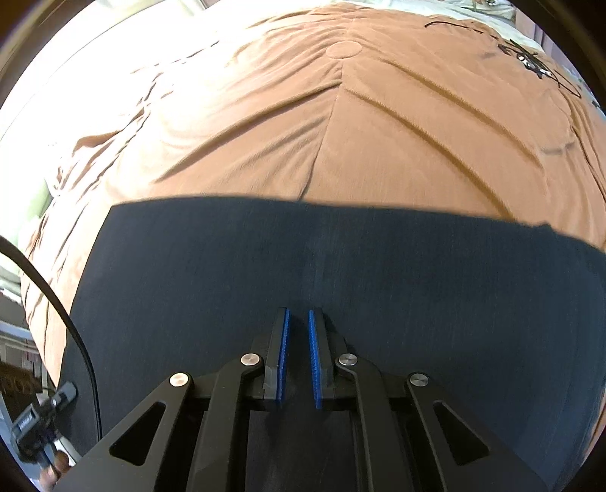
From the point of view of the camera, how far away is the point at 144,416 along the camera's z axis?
0.05m

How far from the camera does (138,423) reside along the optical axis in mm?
47

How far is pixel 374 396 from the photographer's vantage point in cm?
6.5

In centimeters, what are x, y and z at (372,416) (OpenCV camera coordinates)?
(2.0, 4.6, 5.6)

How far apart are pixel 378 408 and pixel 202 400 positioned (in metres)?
0.06

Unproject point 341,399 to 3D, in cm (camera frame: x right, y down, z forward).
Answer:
(1.3, 4.9, 7.2)

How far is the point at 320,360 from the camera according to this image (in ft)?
0.29

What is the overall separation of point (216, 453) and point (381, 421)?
4.5 centimetres

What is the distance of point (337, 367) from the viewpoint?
84 millimetres

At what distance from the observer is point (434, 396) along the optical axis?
0.06 m

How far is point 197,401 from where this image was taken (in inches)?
2.64

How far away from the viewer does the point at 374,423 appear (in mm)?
53

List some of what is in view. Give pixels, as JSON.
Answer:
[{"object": "black cable", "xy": [57, 302]}]
